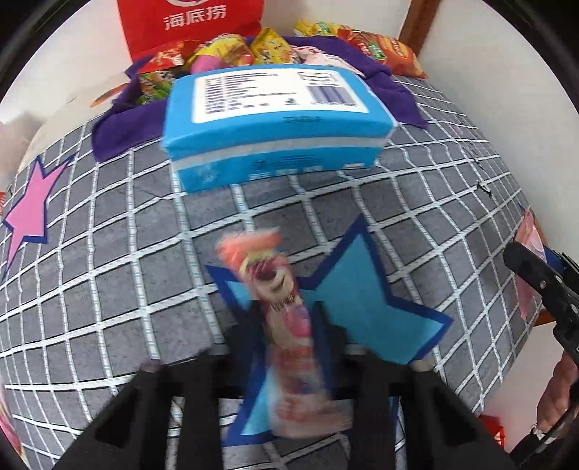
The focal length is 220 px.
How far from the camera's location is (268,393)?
0.341ft

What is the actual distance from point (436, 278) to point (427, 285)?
0.013 metres

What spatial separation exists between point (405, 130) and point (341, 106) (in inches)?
5.94

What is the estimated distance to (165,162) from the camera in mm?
157

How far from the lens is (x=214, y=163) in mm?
127

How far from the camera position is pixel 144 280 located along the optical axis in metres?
0.122

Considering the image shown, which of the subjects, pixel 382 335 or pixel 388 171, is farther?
pixel 388 171

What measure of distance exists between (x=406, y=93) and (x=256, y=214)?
23.8cm

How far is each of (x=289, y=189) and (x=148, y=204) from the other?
0.106m

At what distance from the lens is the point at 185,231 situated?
0.137 metres

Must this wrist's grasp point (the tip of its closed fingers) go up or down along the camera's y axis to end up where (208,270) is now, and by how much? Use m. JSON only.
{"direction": "up", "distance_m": 0.023}

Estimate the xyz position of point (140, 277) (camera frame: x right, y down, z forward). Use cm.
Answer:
(-9.4, 1.7, 12.2)

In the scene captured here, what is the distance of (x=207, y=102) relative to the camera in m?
0.108

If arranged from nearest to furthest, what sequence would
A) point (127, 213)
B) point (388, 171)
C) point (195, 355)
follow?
point (195, 355) < point (127, 213) < point (388, 171)

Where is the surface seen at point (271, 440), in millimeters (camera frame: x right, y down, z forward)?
(-8, 108, 93)

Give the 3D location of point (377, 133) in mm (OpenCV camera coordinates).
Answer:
(65, -83, 133)

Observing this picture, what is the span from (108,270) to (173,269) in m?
0.056

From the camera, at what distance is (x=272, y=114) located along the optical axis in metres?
0.110

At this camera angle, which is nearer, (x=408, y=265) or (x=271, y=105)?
(x=271, y=105)

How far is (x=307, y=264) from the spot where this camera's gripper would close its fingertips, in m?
0.031

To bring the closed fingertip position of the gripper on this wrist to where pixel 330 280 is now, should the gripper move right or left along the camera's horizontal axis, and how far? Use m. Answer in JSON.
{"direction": "right", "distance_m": 0.028}

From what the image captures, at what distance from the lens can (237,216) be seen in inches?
5.69

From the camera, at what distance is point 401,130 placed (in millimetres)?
208

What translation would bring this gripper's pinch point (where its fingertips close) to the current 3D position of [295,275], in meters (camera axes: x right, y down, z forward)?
(0.007, -0.020, 0.004)

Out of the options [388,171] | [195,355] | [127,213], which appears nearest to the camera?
[195,355]

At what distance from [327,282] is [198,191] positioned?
109 mm
